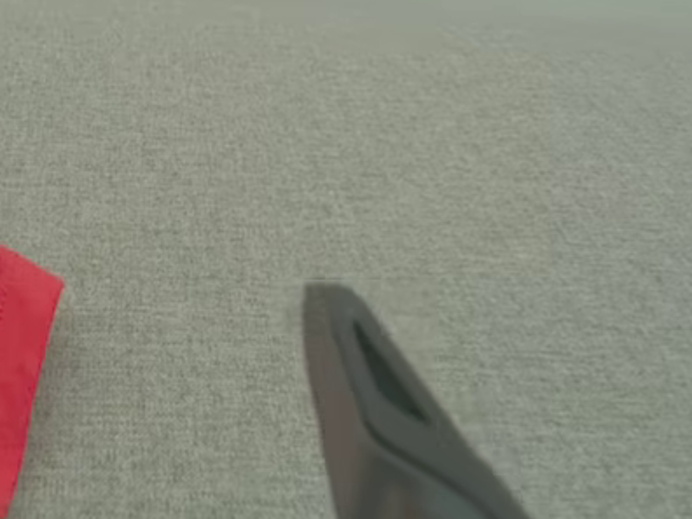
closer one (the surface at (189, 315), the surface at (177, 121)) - the surface at (189, 315)
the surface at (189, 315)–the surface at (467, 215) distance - 10.0 cm
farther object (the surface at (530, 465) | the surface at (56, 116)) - the surface at (56, 116)
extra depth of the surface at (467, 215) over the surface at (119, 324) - 7.1 cm
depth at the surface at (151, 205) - 24.8 cm
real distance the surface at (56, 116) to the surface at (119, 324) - 10.0 cm
